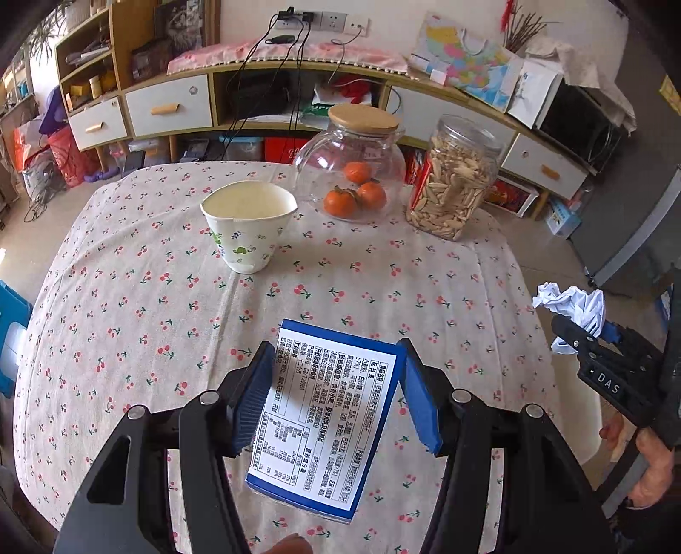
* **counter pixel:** x=127, y=306
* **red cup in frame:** NO
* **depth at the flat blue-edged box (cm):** 9.7
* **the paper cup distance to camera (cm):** 20.5
